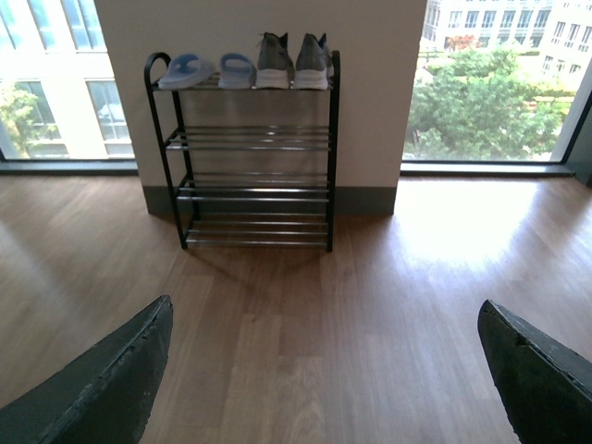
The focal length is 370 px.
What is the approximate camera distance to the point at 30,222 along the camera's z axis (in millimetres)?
1414

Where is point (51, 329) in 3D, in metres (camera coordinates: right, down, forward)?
(-0.655, 0.277, 0.976)

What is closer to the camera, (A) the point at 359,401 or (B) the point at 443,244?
(A) the point at 359,401

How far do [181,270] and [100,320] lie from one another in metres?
0.270

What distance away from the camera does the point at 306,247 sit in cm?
127.0

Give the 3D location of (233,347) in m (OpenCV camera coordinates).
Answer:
(-0.157, 0.303, 0.922)

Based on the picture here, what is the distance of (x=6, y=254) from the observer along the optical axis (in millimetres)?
1248

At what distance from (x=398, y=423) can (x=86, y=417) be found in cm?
83.0

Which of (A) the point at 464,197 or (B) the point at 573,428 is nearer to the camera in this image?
(B) the point at 573,428

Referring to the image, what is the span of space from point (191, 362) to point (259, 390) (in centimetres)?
18.8

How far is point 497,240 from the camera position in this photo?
131.0 centimetres

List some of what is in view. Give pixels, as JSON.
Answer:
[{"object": "rack", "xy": [251, 148]}]

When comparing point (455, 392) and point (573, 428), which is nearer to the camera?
point (573, 428)

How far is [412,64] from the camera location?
1.099 meters

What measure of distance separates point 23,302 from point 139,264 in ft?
1.075

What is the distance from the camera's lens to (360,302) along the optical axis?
3.449 feet

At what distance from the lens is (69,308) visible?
1.039 metres

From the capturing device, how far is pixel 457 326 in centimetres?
97.5
